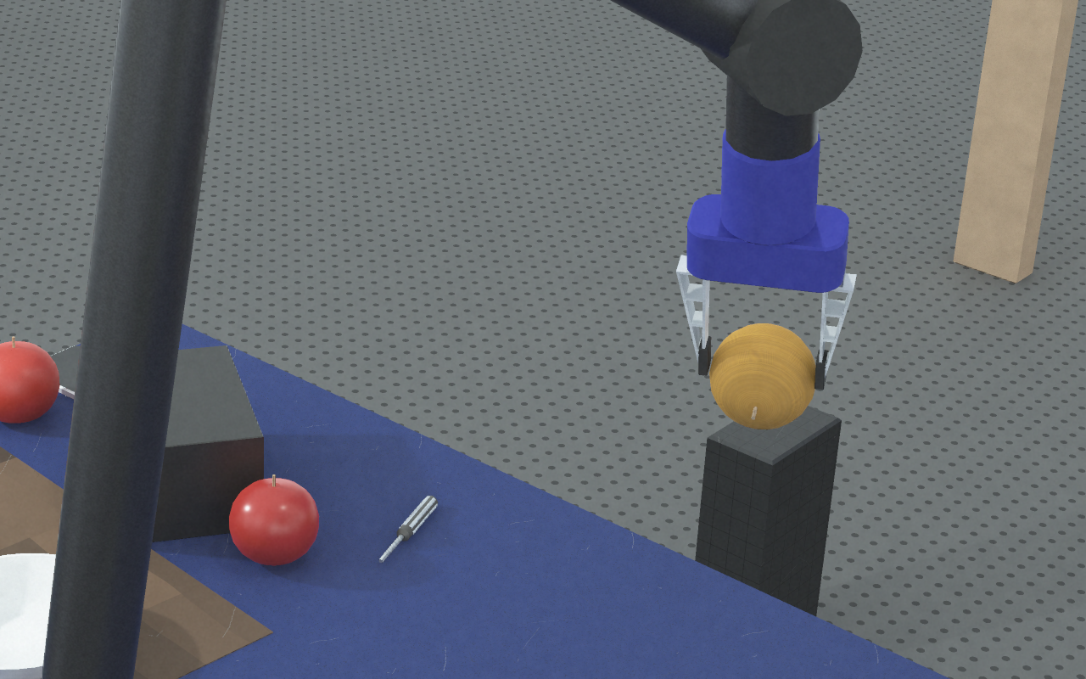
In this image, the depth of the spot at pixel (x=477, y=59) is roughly 516 cm.
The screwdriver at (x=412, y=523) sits 187 cm from the camera.
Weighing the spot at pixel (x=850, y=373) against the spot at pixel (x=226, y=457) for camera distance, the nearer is the spot at pixel (x=226, y=457).
